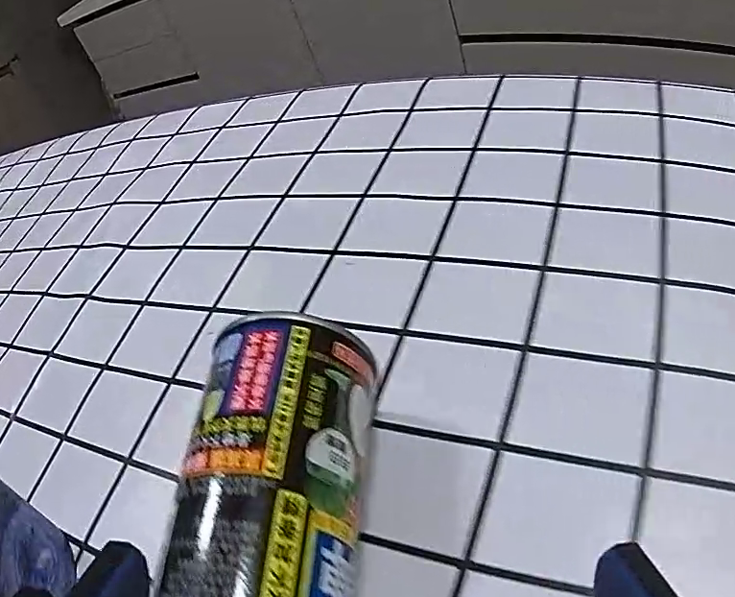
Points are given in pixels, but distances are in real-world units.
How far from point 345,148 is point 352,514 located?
222 millimetres

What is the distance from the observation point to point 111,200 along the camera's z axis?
0.368 metres

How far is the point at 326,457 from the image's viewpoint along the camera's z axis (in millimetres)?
143

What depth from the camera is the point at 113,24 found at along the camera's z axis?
66.08 inches

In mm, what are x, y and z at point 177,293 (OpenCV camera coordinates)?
(-91, -4, 274)

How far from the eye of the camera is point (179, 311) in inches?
10.38

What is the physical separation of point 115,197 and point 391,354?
10.05 inches

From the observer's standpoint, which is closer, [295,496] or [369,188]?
[295,496]

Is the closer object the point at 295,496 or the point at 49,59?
the point at 295,496

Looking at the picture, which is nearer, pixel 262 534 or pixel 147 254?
pixel 262 534

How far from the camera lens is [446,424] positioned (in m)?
0.184

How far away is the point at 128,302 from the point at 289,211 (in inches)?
3.68

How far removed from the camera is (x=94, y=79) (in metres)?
1.978

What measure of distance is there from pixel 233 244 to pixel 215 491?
0.568ft

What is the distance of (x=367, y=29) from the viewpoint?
145.9cm

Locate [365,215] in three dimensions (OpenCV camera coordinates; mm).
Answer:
(-1, -38, 270)

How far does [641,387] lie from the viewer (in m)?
0.173

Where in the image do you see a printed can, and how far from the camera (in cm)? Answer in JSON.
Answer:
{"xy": [258, 559], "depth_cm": 12.0}
